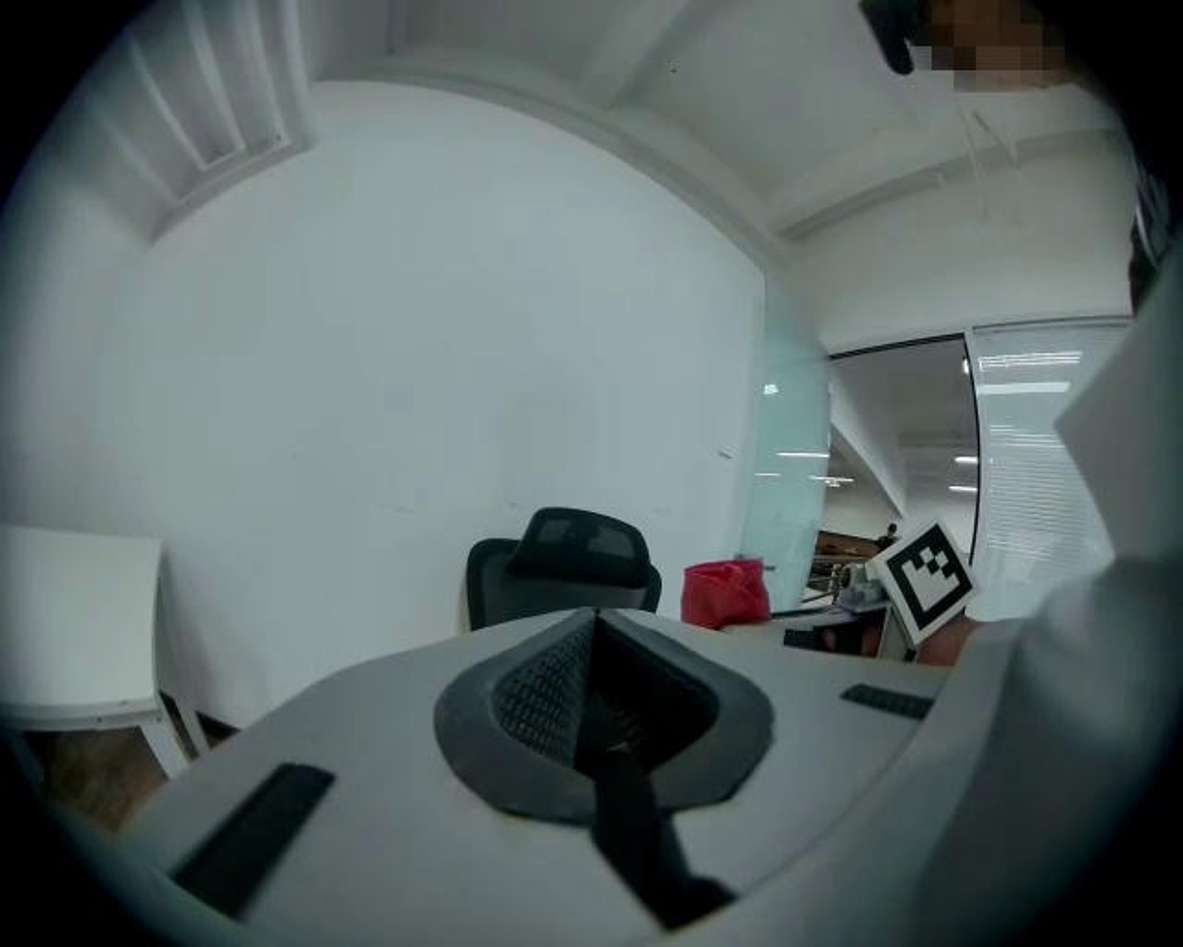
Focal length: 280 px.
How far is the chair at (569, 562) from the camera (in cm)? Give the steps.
Actual size ≈ 43.9 cm
Edges: (467, 573), (647, 554)
Size in the image = √((647 - 467)² + (573 - 554)²) = 181 px
Distance from the camera = focal length × actual size / size in the image = 280 × 43.9 / 181 = 67.9 cm
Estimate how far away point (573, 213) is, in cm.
75.4
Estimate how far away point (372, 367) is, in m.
0.543
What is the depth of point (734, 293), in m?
1.110
